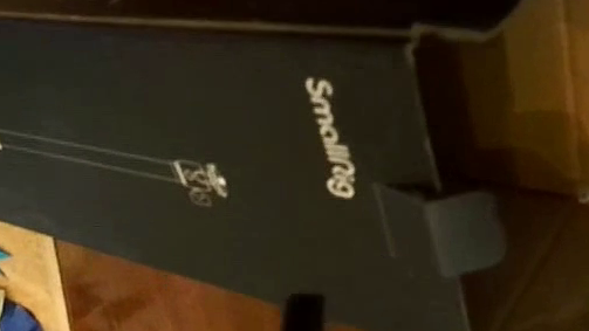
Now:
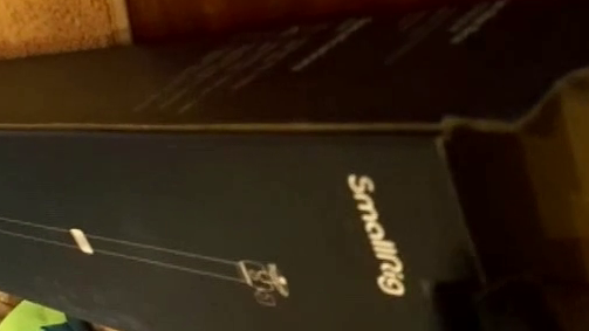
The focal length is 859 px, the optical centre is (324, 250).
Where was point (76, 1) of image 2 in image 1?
out of view
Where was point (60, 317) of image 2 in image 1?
out of view
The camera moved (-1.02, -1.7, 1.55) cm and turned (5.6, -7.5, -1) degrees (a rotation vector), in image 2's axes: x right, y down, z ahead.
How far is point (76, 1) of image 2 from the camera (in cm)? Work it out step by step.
Same point in image 1: out of view, so can't triangulate
Depth by eye ≈ 33.8 cm
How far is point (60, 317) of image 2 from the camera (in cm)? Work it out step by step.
Same point in image 1: out of view, so can't triangulate
Depth by eye ≈ 53.4 cm
